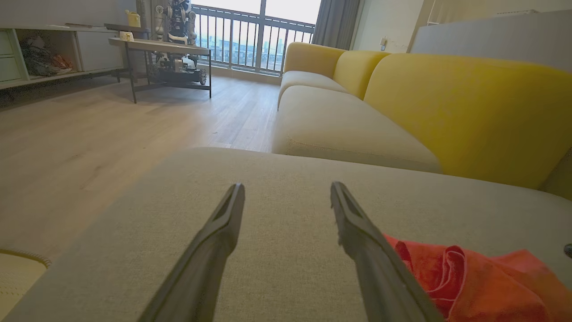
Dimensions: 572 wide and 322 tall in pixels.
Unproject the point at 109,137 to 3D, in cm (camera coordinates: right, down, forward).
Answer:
(-101.1, -9.2, 122.4)

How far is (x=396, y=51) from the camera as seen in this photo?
6.069 ft

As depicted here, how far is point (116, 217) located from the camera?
0.278 metres

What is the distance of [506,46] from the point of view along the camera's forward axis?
88.6 centimetres

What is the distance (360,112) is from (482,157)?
53.4cm

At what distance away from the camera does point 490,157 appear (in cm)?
64.1

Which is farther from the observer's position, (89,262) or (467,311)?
(89,262)

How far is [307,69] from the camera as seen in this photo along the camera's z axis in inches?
104.49

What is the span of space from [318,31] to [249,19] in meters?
1.089

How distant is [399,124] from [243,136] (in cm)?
95.4

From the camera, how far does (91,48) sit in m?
1.883

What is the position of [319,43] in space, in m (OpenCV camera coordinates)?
(0.528, -1.715, 3.350)

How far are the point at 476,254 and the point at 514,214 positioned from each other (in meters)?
0.298

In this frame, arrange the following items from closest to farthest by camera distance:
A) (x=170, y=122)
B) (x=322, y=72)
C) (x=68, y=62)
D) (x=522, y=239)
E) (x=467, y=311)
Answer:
(x=467, y=311), (x=522, y=239), (x=170, y=122), (x=68, y=62), (x=322, y=72)

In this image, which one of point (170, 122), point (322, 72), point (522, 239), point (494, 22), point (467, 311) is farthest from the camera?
point (322, 72)

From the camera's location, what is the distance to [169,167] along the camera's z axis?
0.399m

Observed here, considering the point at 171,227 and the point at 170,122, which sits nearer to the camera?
the point at 171,227

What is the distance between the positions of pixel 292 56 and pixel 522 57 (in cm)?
218.3

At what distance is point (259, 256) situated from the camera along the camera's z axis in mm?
243

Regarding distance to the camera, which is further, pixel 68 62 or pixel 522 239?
pixel 68 62

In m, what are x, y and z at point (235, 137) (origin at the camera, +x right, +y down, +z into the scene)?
(-0.334, -0.111, 1.463)

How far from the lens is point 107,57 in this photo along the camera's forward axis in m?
2.065

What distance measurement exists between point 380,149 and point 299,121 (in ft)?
0.983
